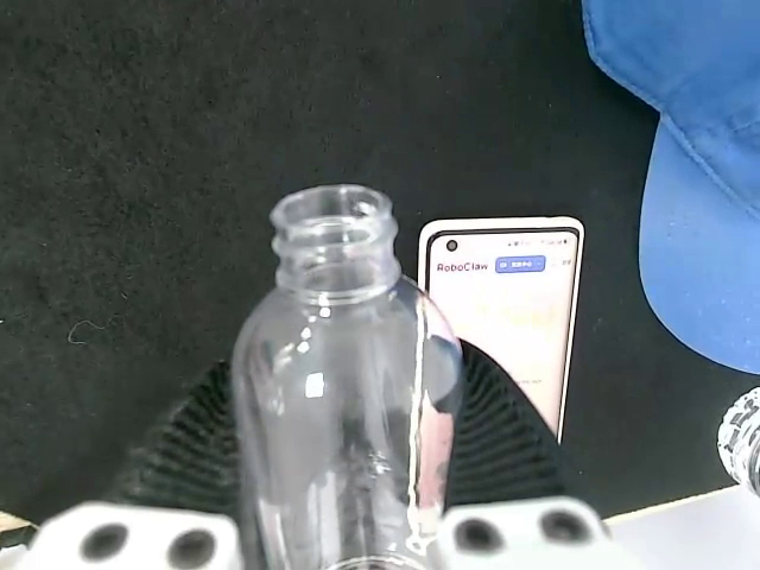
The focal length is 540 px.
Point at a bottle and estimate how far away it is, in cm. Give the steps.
Position in the image: (740, 428)
Opposite edges: (738, 398), (738, 482)
Size in the image = 482 - 398 = 84 px
Real size ~ 4.1 cm
Depth = focal length * real size / size in the image = 540 * 4.1 / 84 = 26.4 cm
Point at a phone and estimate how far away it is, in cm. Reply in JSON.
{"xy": [502, 276], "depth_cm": 22.9}
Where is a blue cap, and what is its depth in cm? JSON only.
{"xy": [682, 54], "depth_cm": 18.0}
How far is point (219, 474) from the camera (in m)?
0.09
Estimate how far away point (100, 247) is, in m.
0.21
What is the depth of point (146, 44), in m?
0.20
